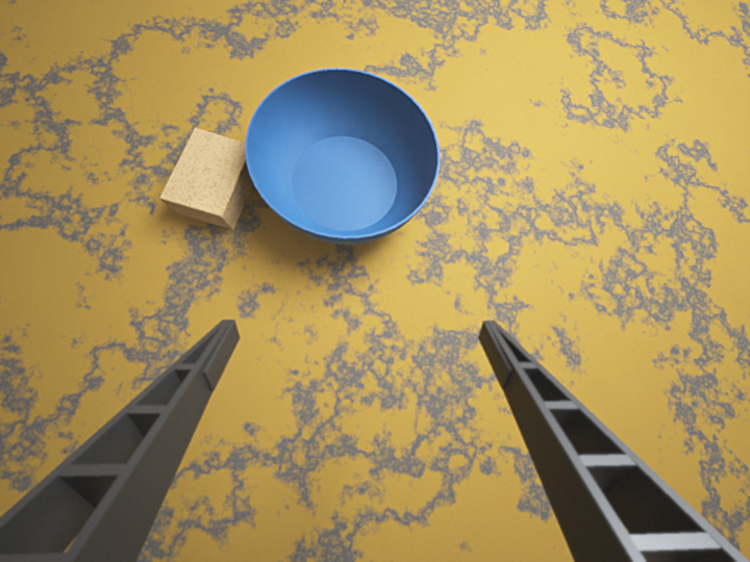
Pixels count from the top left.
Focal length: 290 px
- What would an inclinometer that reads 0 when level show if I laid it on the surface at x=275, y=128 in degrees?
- ~66 degrees
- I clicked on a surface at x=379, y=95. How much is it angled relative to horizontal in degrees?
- ~79 degrees
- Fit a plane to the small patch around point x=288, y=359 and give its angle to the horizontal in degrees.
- ~0 degrees
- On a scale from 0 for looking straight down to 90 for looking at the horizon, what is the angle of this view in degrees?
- ~14 degrees
